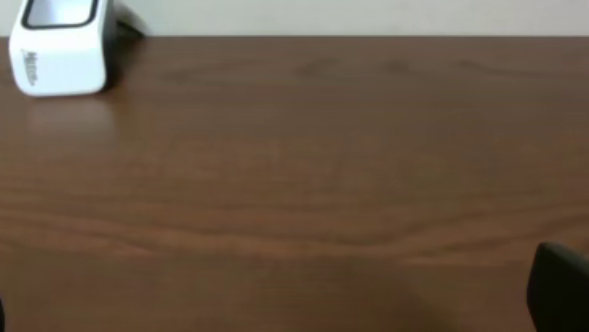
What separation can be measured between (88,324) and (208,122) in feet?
0.691

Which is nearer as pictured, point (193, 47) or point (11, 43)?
point (11, 43)

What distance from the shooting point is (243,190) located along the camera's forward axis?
1.231 ft

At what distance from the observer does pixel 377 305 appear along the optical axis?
300 mm

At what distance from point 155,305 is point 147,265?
31 millimetres

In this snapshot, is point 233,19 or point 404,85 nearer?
point 404,85

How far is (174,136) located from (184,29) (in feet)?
0.706

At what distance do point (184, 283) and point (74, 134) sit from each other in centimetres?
19.7

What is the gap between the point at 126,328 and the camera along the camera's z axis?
282 mm

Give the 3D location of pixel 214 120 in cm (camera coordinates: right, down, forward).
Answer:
(-7.1, -4.0, 45.0)

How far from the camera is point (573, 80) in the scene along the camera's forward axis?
52.0 cm

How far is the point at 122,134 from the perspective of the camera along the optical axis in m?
0.429

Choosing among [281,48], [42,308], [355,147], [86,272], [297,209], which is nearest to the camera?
[42,308]

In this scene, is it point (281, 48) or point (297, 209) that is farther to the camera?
point (281, 48)

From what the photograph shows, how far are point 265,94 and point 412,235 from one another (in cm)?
20.8

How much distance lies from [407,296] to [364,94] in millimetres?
231

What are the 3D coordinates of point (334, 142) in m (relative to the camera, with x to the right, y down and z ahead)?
(0.031, -0.020, 0.426)

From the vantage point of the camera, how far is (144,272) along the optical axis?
31.3 centimetres

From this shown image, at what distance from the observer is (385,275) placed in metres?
0.317

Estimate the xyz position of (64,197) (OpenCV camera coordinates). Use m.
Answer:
(-0.167, 0.023, 0.366)

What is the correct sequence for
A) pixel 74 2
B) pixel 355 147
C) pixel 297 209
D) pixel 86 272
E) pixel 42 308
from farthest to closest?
pixel 74 2, pixel 355 147, pixel 297 209, pixel 86 272, pixel 42 308

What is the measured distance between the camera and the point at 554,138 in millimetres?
439

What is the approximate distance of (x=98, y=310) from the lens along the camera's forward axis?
0.290 meters
